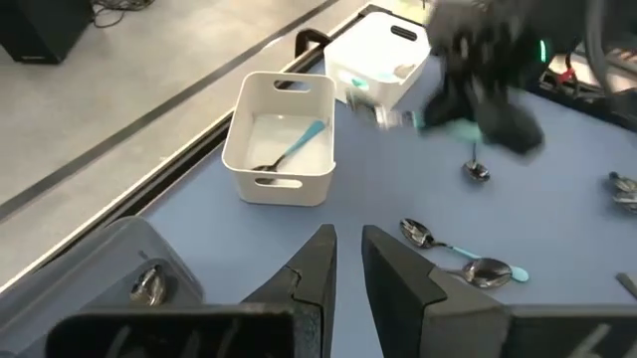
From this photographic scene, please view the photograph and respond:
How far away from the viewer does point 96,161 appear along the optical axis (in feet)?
5.011

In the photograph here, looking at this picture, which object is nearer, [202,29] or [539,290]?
[539,290]

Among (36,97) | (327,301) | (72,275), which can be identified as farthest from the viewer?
(36,97)

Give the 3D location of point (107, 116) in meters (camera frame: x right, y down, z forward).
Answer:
(-1.139, -0.350, 1.705)

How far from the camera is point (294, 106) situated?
1.749ft

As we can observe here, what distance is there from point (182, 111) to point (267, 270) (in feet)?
5.262

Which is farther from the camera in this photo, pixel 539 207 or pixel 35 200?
pixel 35 200

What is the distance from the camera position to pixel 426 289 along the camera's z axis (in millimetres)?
63

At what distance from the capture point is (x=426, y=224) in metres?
0.444

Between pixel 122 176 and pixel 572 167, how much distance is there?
164.3 cm

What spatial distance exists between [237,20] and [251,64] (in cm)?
55.1

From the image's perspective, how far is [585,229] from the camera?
17.86 inches

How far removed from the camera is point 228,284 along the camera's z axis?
0.381 m

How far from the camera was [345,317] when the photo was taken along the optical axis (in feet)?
1.200

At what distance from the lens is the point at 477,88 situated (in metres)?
0.280

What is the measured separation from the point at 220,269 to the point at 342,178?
213mm

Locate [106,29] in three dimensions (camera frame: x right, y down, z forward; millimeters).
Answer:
(-1473, -1047, 2179)
